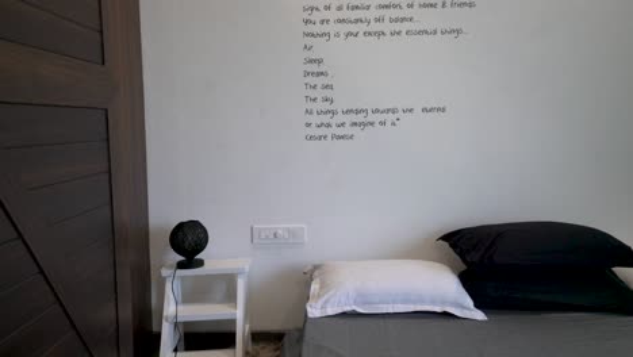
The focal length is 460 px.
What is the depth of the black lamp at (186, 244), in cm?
206.6
